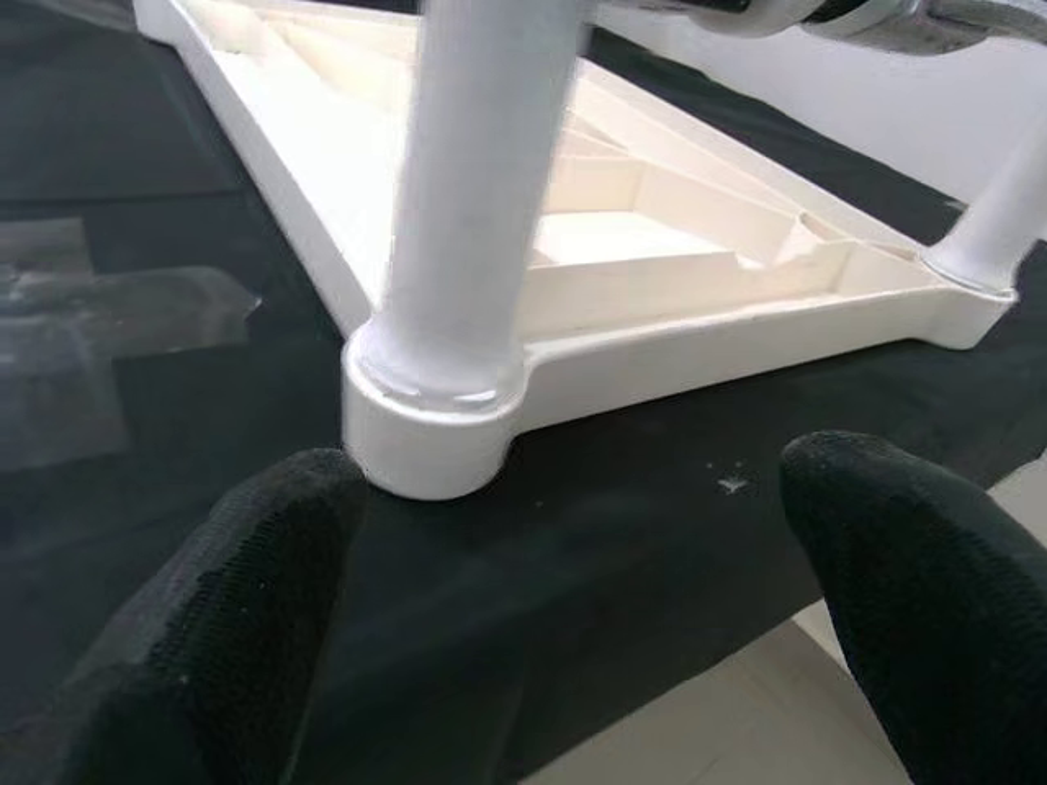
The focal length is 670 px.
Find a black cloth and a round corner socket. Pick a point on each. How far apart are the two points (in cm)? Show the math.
Black cloth: at (521, 612), depth ≈ 19.4 cm
Round corner socket: at (419, 453), depth ≈ 20.2 cm
Gap across the image ≈ 5.5 cm
Depth gap = 20.2 - 19.4 = 0.8 cm
Straight-line distance = sqrt(gap across the image^2 + depth gap^2) = sqrt(5.5^2 + 0.8^2) = 5.6 cm
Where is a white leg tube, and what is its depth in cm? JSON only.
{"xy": [979, 254], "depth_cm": 38.0}
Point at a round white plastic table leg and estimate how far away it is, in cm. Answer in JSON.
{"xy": [434, 367], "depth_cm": 19.4}
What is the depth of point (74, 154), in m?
0.34
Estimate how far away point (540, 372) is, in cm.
21.7
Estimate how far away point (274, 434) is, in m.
0.23
